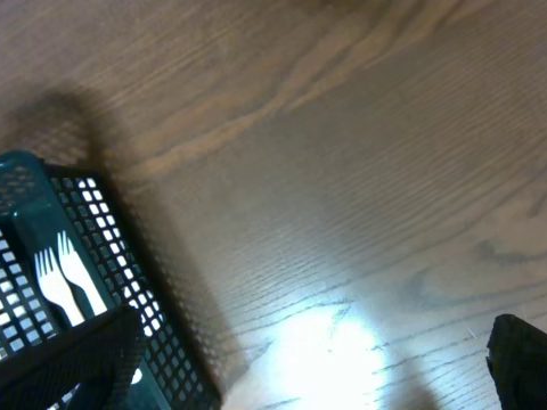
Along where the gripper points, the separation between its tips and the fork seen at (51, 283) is 20.8cm.
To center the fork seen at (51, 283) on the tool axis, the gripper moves 24.7cm left and 13.9cm down.
